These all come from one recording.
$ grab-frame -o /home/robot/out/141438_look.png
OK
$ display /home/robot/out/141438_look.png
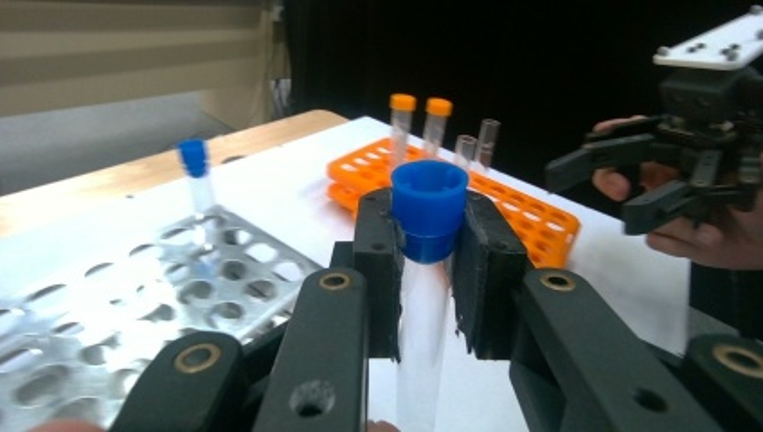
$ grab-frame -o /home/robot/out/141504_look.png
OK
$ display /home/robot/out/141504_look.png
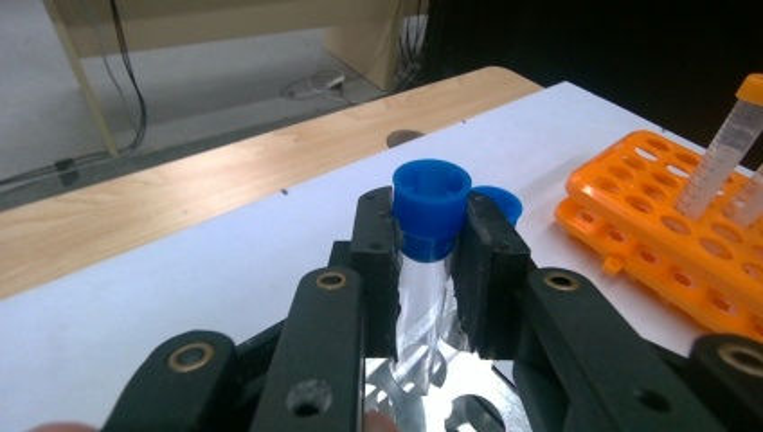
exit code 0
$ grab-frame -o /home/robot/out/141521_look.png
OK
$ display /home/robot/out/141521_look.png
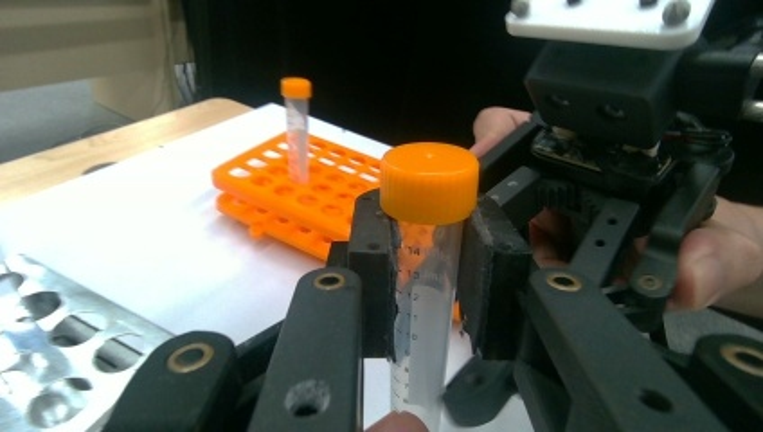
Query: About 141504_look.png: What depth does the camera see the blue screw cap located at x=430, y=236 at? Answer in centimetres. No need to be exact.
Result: 9 centimetres
